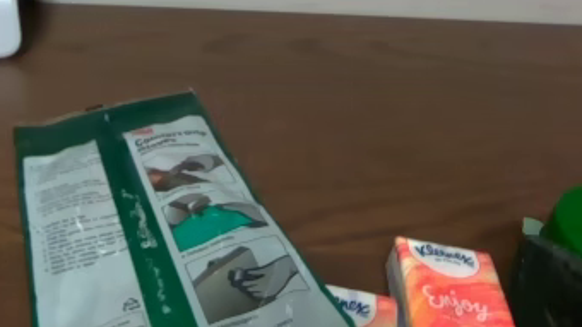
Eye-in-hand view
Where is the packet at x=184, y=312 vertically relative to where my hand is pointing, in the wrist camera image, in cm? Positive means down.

+12.6

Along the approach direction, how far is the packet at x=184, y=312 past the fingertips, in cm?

11.5

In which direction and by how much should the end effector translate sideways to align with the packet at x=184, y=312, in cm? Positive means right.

-1.7

